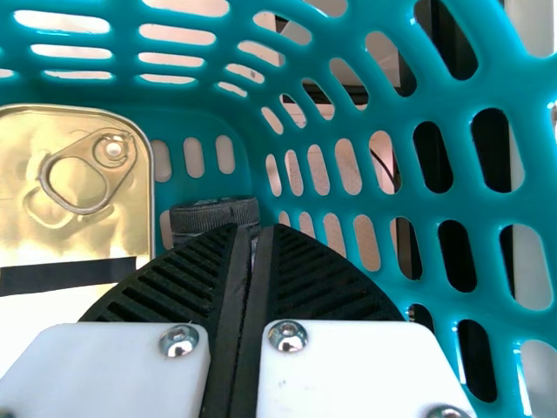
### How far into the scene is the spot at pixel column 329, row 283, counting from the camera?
The depth is 0.09 m.

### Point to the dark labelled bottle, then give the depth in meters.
I can't see the dark labelled bottle here.

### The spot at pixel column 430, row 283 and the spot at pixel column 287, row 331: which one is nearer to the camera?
Closer: the spot at pixel column 287, row 331

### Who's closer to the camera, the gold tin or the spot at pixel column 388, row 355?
The spot at pixel column 388, row 355, it seems.

